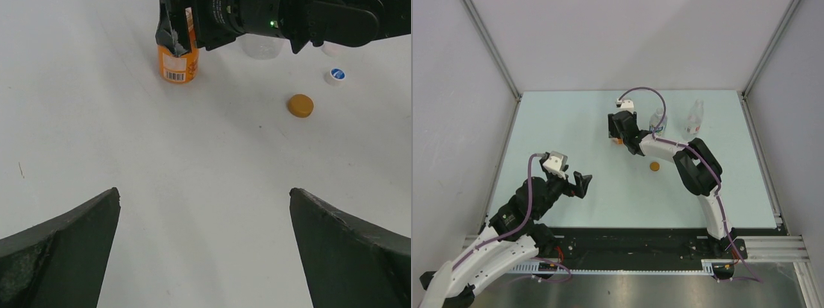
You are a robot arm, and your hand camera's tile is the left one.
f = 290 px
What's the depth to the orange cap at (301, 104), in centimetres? 46.6 centimetres
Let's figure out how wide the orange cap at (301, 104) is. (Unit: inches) 1.6 inches
